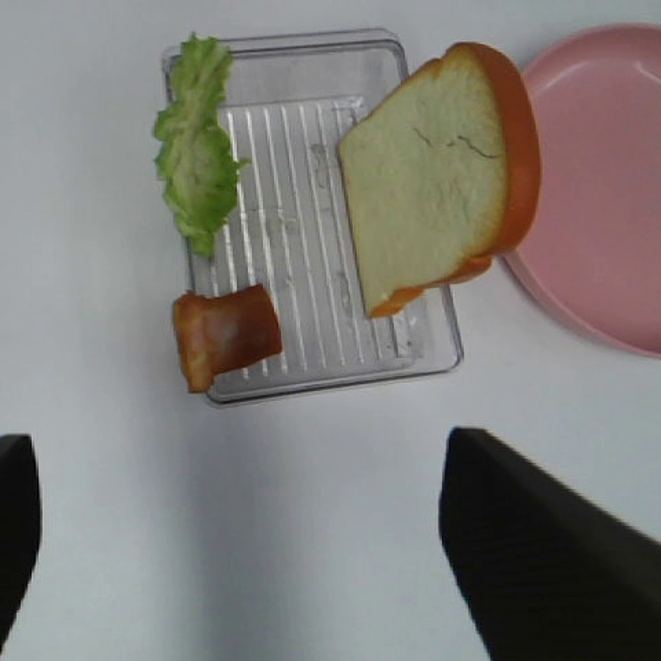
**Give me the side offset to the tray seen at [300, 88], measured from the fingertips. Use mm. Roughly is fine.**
right 43 millimeters

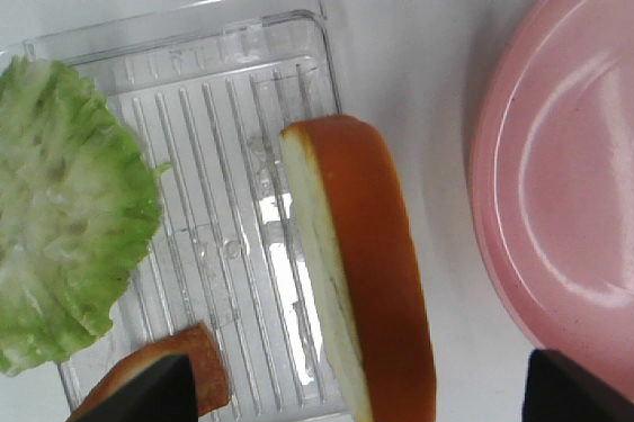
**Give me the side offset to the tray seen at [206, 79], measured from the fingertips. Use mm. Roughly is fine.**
left 68 millimeters

